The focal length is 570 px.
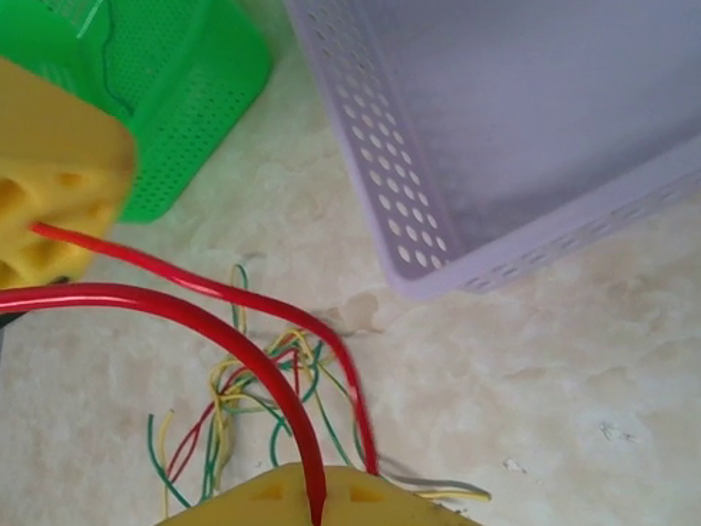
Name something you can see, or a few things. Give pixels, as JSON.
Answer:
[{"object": "red cable", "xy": [115, 290]}]

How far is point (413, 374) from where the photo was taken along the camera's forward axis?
1.085ft

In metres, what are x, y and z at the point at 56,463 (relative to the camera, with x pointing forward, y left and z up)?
(0.533, 0.292, -0.199)

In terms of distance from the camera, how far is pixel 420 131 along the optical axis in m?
0.355

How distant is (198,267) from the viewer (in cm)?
45.9

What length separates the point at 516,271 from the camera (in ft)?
0.944

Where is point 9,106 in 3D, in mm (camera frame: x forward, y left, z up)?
(111, 69, 32)

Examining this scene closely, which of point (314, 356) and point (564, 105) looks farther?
point (314, 356)

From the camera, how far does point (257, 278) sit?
418 millimetres

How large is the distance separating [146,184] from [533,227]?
0.325m

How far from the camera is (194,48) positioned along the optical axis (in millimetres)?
356

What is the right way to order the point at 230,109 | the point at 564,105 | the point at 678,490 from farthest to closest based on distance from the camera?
1. the point at 230,109
2. the point at 564,105
3. the point at 678,490

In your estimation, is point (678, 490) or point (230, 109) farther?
point (230, 109)

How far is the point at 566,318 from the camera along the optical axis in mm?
288

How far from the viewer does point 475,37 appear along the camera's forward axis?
0.346m

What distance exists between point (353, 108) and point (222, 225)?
183 mm

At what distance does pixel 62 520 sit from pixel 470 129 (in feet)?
1.657

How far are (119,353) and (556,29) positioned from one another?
0.429 metres
